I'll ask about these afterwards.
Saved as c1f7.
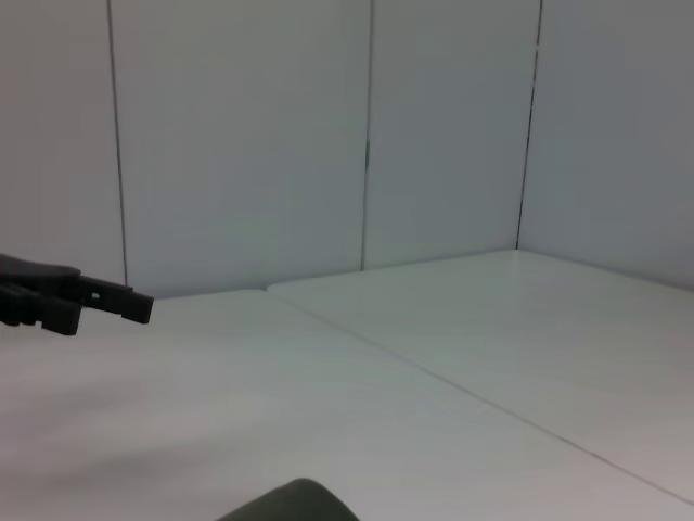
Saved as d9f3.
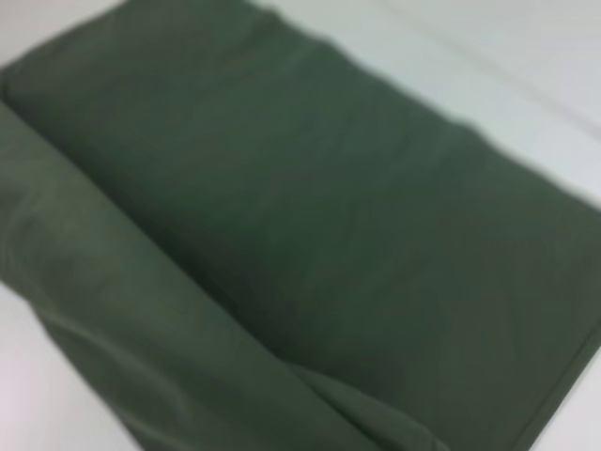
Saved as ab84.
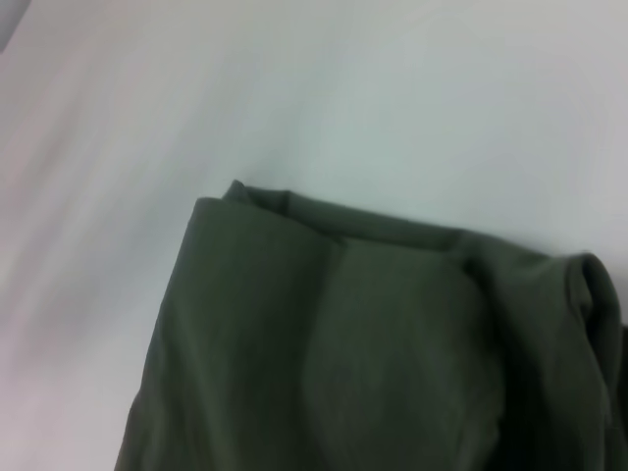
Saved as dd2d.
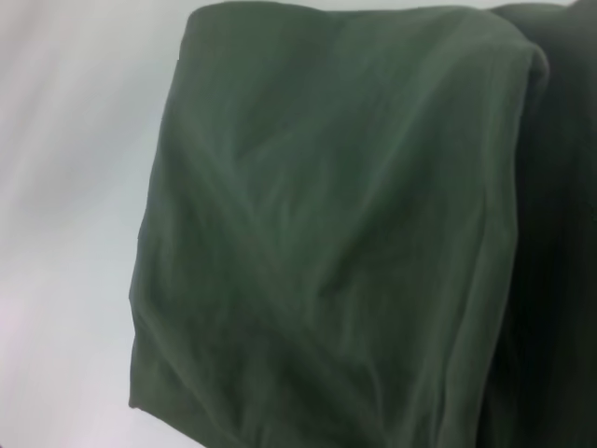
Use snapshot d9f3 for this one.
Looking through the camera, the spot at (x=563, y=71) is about eighteen inches away.
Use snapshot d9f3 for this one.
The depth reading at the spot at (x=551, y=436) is twelve inches.
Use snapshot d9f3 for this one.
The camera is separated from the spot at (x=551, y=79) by eighteen inches.
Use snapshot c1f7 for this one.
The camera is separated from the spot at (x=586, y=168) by forty-six inches.
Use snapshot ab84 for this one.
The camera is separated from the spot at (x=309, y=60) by sixteen inches.
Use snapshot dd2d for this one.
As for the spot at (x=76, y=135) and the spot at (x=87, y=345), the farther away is the spot at (x=76, y=135).
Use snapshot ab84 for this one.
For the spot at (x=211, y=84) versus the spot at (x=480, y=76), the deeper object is the spot at (x=211, y=84).
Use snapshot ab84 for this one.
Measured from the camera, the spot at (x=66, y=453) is sixteen inches away.
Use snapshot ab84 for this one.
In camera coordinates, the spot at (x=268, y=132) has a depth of sixteen inches.
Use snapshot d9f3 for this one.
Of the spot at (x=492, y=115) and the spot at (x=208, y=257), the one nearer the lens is the spot at (x=208, y=257).
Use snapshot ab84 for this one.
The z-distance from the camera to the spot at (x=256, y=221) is thirteen inches.
